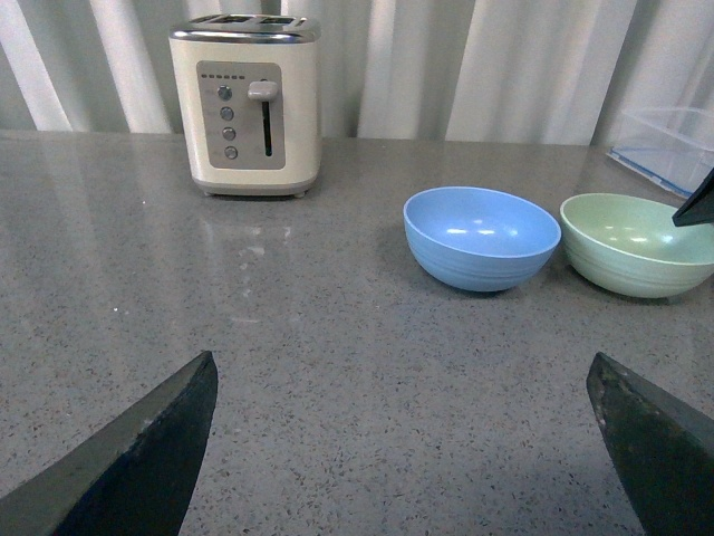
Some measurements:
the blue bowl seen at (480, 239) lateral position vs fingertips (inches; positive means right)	+4.5
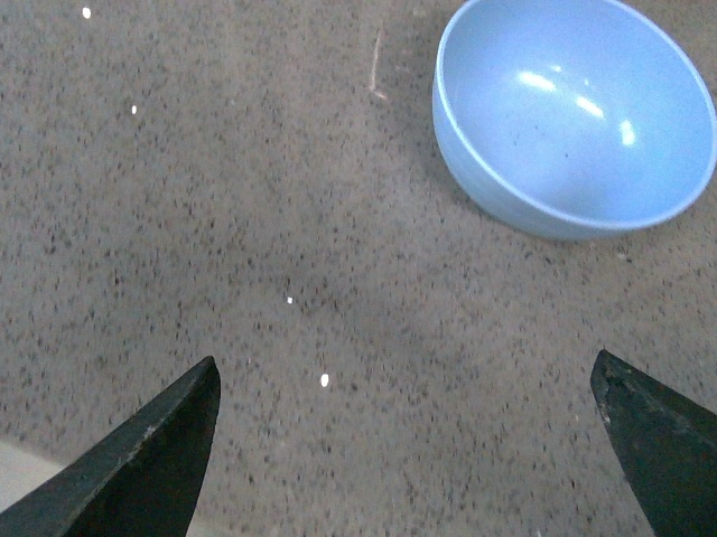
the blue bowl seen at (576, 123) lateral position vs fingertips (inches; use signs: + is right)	+4.7
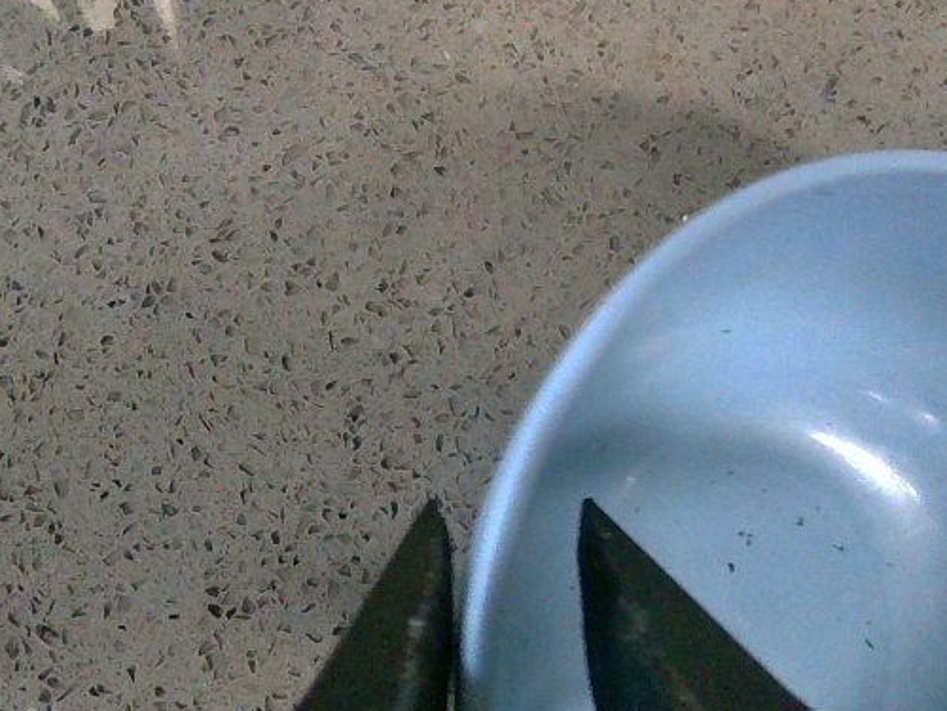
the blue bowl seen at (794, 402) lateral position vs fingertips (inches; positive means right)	+2.2
